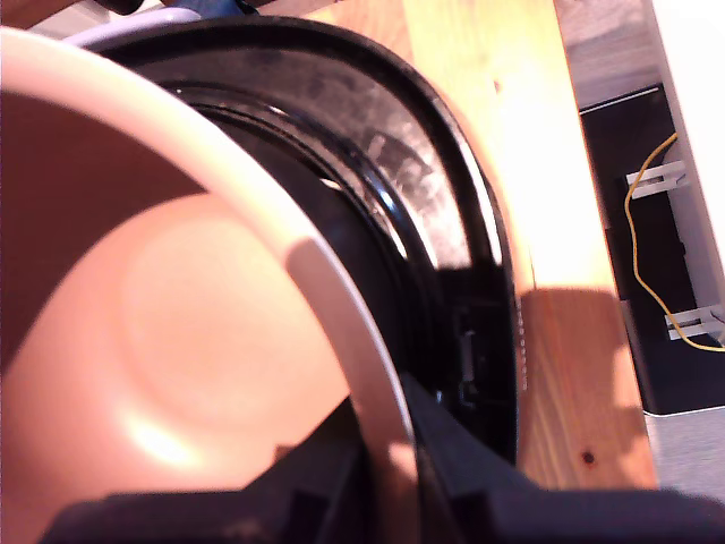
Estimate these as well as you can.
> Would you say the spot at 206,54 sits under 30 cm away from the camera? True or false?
True.
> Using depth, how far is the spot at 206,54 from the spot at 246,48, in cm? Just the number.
1.4
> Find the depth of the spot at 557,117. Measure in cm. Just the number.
29.4
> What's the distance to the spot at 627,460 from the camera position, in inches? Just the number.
11.3
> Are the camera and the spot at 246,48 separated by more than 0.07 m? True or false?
True.
